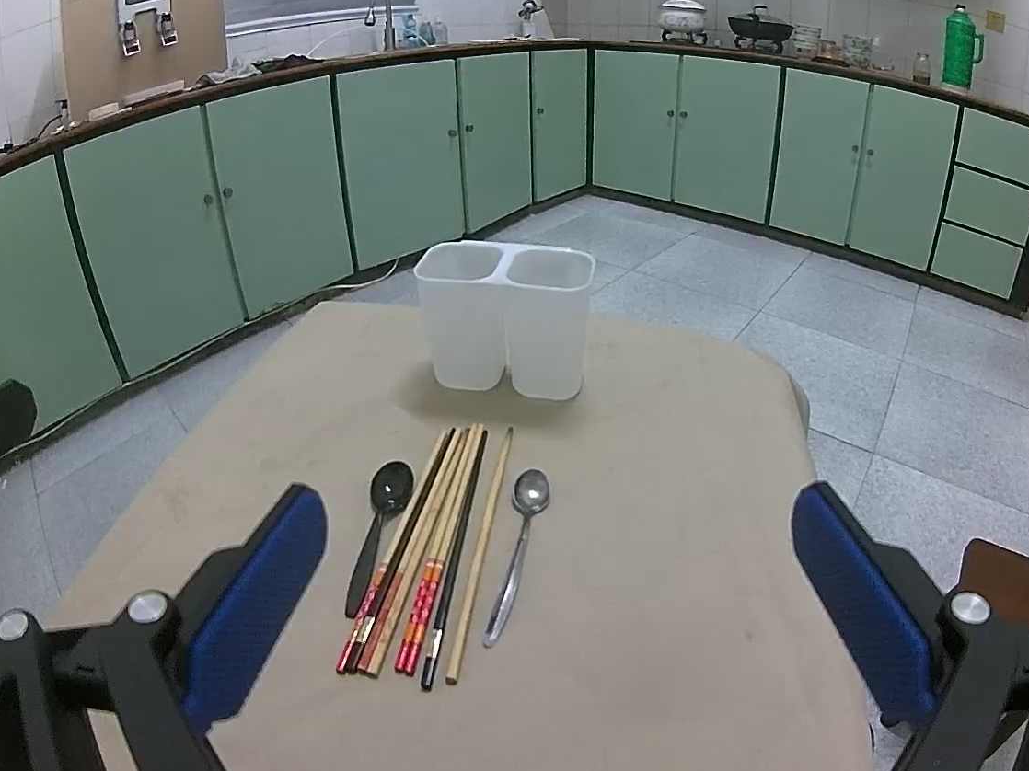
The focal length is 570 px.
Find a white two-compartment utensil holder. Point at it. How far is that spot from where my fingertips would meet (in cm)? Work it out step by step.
Where the fingertips would meet: at (564, 488), depth ≈ 12.9 cm
White two-compartment utensil holder: at (498, 306), depth ≈ 47.1 cm
Forward = object depth − fingertip depth = 47.1 − 12.9 = 34.2 cm
Right of the fingertips ≈ -5.3 cm
Down from the fingertips ≈ -5.9 cm
Straight-line distance = √(forward² + right² + down²) = √(34.2² + (-5.3)² + (-5.9)²) = 35.1 cm
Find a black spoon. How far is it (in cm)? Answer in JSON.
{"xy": [390, 489], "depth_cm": 40.6}
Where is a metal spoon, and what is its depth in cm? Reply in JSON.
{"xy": [534, 493], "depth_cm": 41.1}
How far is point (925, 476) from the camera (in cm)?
106.8
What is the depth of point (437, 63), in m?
1.798
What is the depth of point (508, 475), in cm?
43.4
